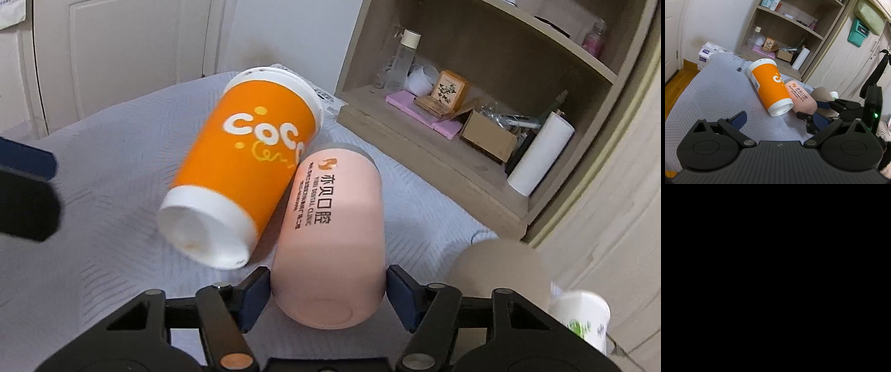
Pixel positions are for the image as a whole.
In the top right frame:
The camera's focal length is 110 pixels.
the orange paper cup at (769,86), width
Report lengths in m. about 0.068 m
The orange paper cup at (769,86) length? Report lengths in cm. about 15.3 cm
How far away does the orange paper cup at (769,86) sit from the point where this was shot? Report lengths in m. about 0.238 m
